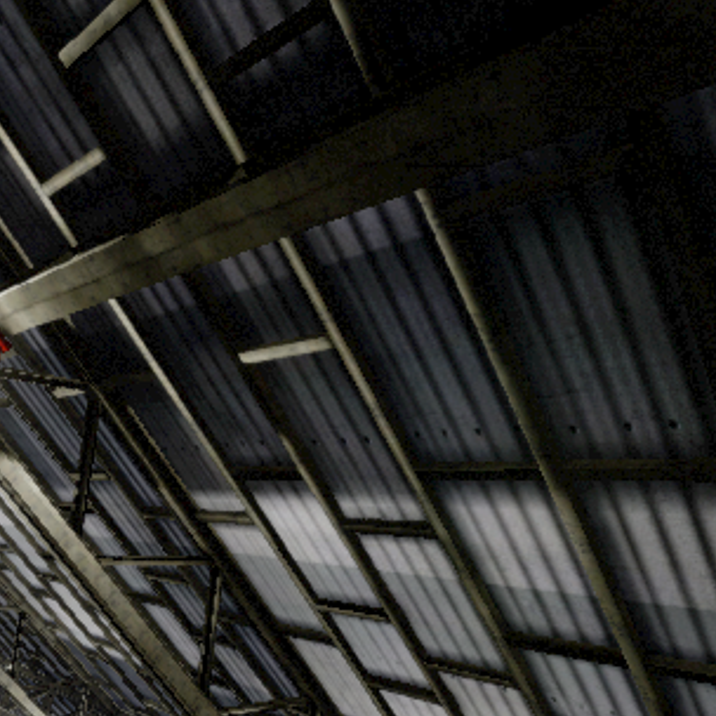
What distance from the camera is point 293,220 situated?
2276 mm

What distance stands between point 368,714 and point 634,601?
3963 millimetres

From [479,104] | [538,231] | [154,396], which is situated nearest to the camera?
[479,104]

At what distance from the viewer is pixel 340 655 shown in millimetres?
6676

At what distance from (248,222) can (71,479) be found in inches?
247

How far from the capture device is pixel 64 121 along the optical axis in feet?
15.2

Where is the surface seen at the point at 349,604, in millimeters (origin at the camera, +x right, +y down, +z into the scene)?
(-70, 2020, 5981)

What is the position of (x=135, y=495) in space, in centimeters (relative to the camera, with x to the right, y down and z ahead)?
(-217, 136, 723)

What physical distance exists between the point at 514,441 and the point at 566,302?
928mm

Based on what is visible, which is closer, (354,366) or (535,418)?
(535,418)

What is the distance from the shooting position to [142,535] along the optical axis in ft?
25.5

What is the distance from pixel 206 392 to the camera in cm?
543

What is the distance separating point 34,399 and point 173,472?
1.88 meters

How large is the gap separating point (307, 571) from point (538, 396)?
317 centimetres

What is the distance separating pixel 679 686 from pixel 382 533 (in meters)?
2.01

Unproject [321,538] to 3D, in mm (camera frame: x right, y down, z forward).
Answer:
(-282, 1393, 5661)

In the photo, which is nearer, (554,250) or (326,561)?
(554,250)

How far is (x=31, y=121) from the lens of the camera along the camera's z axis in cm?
481

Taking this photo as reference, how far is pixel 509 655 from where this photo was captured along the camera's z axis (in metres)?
4.94

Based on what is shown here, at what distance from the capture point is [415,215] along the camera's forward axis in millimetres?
3518

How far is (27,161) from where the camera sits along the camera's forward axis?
499 centimetres

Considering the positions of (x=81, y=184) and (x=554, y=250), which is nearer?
(x=554, y=250)

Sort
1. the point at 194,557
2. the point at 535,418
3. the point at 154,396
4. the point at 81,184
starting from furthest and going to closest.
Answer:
the point at 194,557
the point at 154,396
the point at 81,184
the point at 535,418
